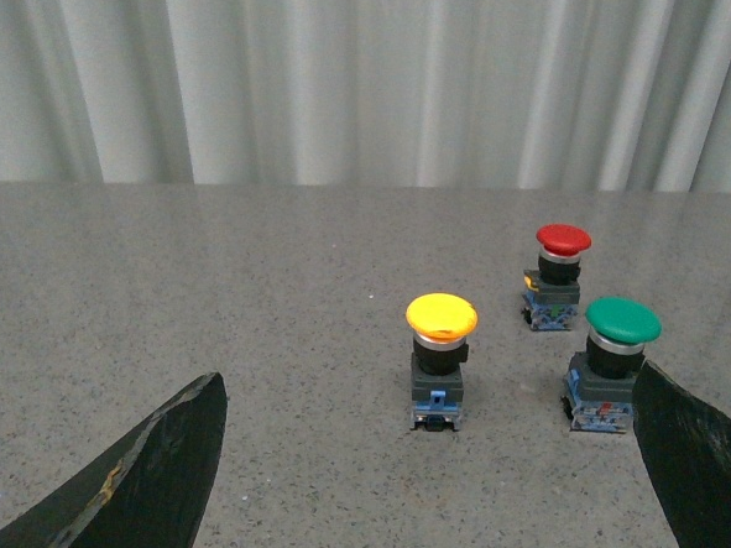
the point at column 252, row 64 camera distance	63.3 cm
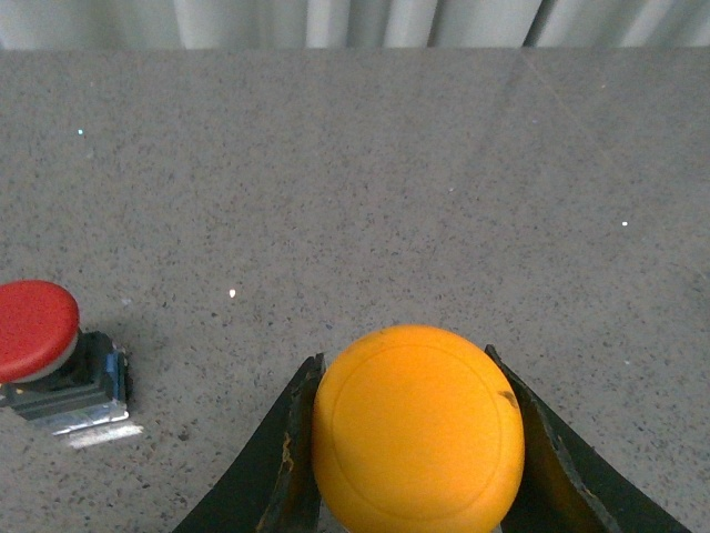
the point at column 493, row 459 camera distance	7.0 cm
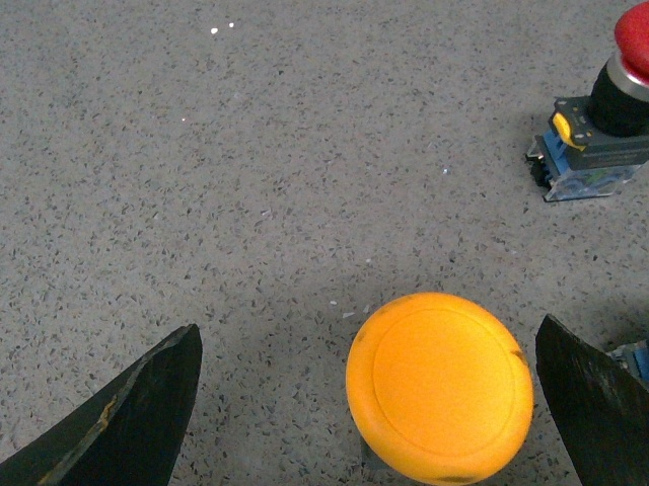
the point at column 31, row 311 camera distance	16.8 cm
